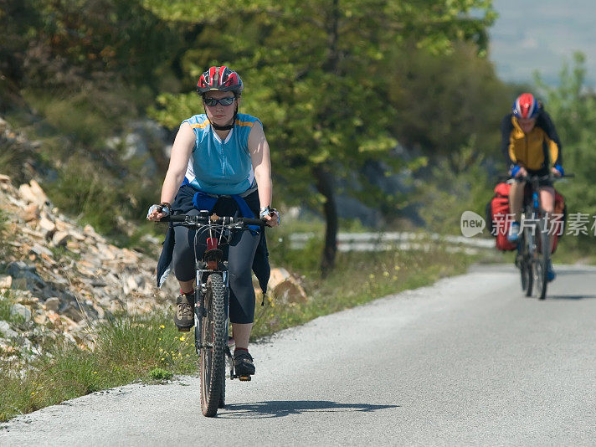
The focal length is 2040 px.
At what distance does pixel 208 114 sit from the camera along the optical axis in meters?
12.7

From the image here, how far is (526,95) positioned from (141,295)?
233 inches

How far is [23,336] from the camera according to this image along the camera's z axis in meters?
16.5

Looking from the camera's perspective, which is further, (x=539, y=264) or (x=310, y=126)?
(x=310, y=126)

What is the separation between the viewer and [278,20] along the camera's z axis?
44097mm

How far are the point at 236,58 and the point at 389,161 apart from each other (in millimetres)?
10145

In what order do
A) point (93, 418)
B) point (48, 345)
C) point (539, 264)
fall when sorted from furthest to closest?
point (539, 264) > point (48, 345) > point (93, 418)

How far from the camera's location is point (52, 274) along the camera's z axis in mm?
21080

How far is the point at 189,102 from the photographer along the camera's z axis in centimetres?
3976

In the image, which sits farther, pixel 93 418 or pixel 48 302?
pixel 48 302

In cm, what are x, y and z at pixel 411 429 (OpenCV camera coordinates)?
(66, 119, 1181)

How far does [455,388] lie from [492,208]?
12.4 m

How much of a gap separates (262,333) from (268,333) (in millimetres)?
210

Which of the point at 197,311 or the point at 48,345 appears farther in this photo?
the point at 48,345

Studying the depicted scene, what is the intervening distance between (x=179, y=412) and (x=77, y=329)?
20.1ft

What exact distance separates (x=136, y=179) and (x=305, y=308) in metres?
10.9

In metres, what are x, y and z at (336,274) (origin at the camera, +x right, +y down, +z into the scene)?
(0.66, 0.86, 34.75)

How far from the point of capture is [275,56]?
140 ft

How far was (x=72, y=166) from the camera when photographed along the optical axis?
29131mm

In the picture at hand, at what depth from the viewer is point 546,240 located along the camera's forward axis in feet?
84.6

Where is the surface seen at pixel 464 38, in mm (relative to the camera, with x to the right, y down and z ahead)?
(3454, -3836, 42384)

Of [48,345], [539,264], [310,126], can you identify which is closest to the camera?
[48,345]

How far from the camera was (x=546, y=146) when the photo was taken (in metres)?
26.0
